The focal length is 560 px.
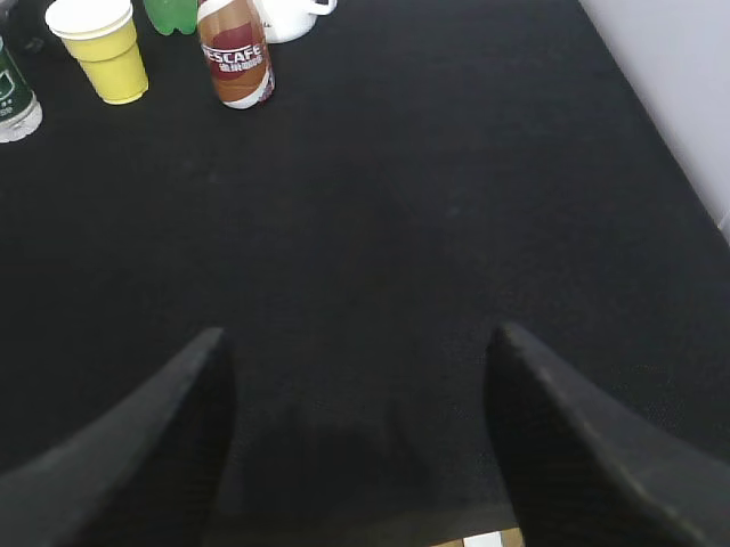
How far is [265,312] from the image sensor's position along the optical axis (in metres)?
0.38

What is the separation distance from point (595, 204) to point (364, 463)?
0.25 metres

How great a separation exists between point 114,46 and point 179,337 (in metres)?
0.26

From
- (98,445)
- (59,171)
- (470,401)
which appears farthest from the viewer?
(59,171)

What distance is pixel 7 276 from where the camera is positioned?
404 mm

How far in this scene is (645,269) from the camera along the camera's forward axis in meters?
0.38

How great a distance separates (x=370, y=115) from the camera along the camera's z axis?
47.8cm

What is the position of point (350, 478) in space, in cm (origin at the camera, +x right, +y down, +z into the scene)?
(-0.9, 12.6, 31.5)

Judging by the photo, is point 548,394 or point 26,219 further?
point 26,219

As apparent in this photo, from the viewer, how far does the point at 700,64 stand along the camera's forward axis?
445mm

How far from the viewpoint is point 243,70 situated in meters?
0.46

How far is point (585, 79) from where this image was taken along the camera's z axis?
1.608ft

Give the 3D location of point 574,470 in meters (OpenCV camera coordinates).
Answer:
(0.029, 0.031, 0.080)

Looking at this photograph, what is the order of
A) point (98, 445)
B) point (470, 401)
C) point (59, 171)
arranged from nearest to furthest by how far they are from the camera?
point (98, 445)
point (470, 401)
point (59, 171)

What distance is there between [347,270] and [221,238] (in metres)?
0.10

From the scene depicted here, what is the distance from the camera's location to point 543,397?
0.09 m

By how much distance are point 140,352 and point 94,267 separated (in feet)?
0.28

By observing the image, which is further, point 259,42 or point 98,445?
point 259,42

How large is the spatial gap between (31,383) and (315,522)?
7.91 inches

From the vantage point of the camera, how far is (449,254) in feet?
1.30

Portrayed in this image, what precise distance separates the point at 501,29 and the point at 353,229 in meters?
0.27

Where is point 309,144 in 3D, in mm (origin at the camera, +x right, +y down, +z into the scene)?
(-48, -90, 463)

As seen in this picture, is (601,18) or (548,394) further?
(601,18)
